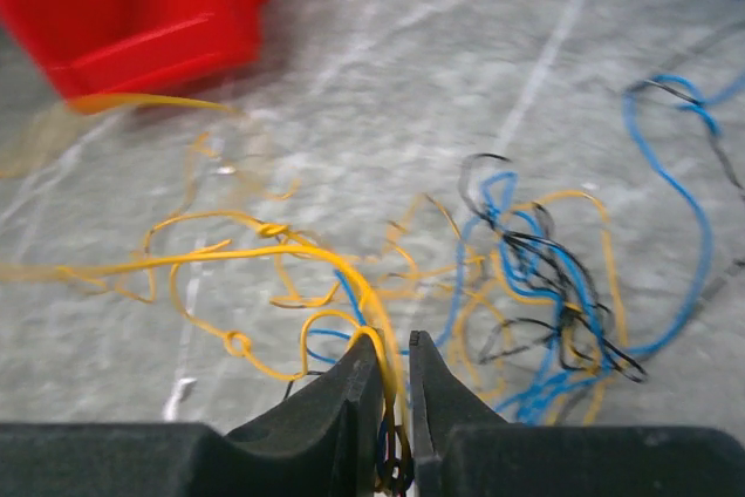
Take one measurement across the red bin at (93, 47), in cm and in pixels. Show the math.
True size ~ 12.6 cm
Edges: (26, 49), (258, 49)
Apparent size = 258 - 26 = 232 px
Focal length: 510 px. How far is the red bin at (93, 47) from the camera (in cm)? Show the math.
Depth = focal length * true size / apparent size = 510 * 12.6 / 232 = 27.7 cm
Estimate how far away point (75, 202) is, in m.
0.324
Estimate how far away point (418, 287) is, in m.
0.255
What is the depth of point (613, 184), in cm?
23.8
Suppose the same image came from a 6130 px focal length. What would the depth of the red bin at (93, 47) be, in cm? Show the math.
Depth = focal length * true size / apparent size = 6130 * 12.6 / 232 = 332.9 cm
